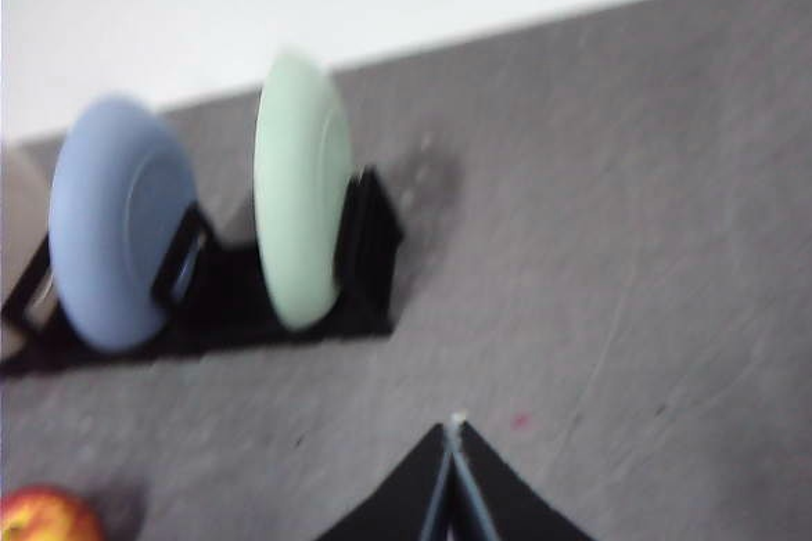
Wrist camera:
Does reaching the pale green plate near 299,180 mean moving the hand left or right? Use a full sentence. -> For alignment with the pale green plate near 299,180, the direction of travel is left.
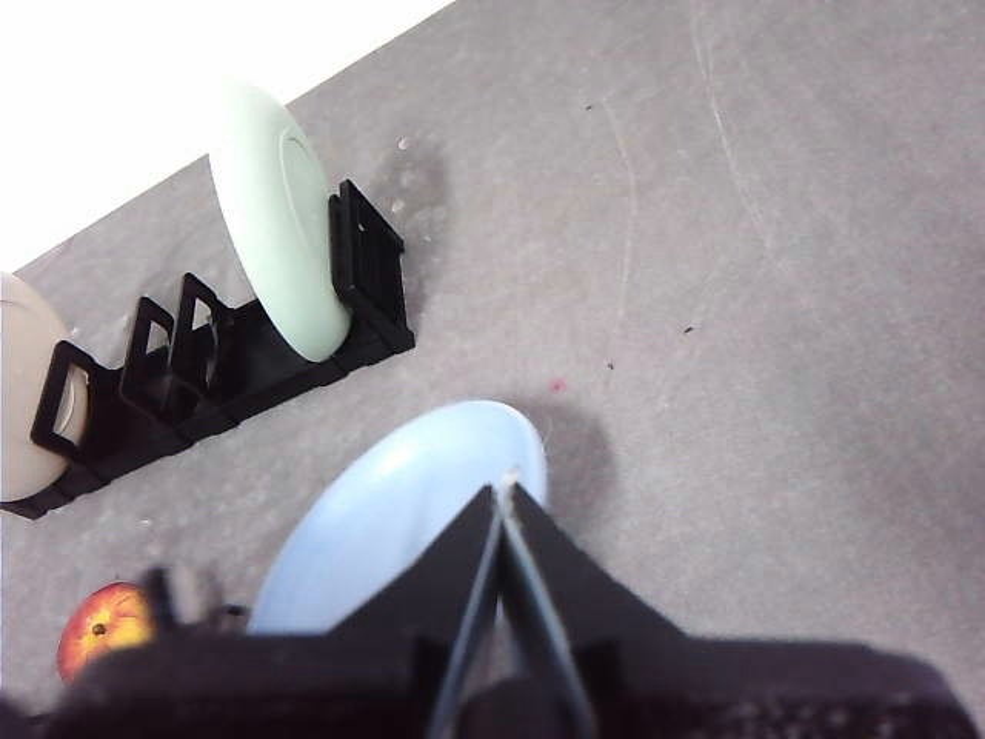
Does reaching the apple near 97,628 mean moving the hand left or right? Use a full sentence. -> For alignment with the apple near 97,628, the direction of travel is left.
